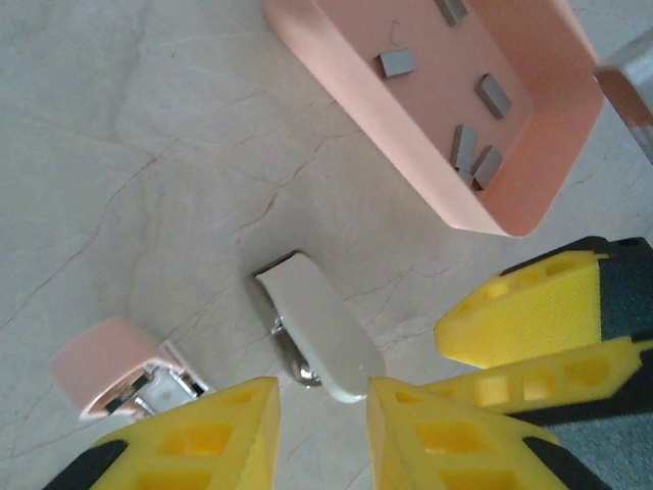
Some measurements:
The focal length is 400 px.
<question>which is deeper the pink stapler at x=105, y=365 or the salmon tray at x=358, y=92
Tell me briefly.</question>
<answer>Farther: the salmon tray</answer>
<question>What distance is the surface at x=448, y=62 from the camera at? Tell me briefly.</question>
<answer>Depth: 9.3 inches.</answer>
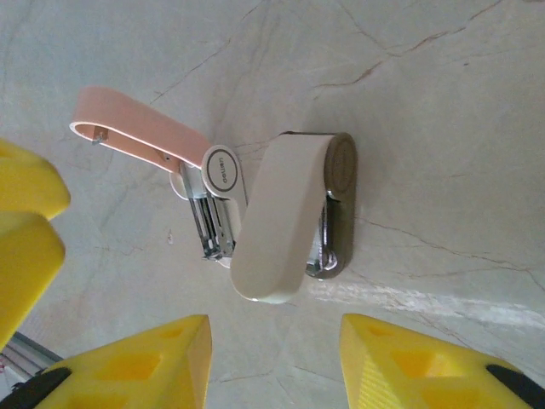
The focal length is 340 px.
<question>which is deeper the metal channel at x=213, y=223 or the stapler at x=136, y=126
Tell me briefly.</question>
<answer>Farther: the metal channel</answer>
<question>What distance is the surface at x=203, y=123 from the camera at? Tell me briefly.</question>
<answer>Depth: 7.3 inches.</answer>
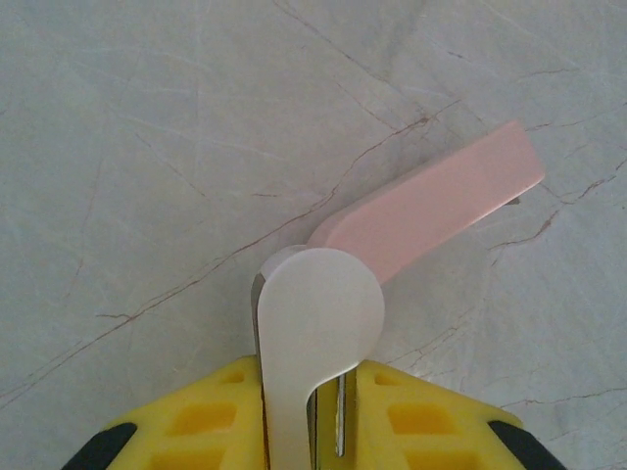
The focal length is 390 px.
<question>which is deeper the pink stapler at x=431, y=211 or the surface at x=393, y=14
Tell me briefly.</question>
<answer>Farther: the surface at x=393, y=14</answer>
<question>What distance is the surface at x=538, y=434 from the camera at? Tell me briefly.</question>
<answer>Depth: 4.8 inches.</answer>
